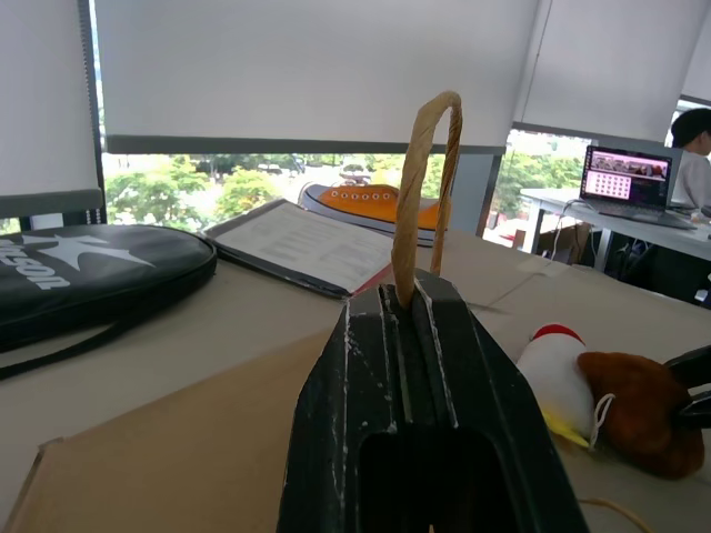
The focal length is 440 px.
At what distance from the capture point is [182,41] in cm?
68.0

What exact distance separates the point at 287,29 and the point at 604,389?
76.9 centimetres

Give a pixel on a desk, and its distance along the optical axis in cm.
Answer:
[578,210], 137.0 cm

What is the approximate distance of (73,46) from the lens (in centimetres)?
55.7

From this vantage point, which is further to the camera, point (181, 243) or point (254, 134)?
point (254, 134)

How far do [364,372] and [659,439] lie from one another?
0.319 m

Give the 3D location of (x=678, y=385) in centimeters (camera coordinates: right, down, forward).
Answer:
(22.7, 8.4, 30.7)

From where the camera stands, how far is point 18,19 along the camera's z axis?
1.668 feet

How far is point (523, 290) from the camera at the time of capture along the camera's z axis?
588 millimetres

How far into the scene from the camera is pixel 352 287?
489 mm

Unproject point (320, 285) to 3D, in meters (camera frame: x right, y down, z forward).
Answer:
(-0.040, 0.022, 0.500)

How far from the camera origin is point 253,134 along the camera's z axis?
2.725ft

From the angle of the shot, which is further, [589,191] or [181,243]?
[589,191]

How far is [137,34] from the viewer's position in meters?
0.633

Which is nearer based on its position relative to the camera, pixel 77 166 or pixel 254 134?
pixel 77 166

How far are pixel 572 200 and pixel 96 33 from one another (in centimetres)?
135.7

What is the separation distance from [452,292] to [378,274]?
17.65 inches

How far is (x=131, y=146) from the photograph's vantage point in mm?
678
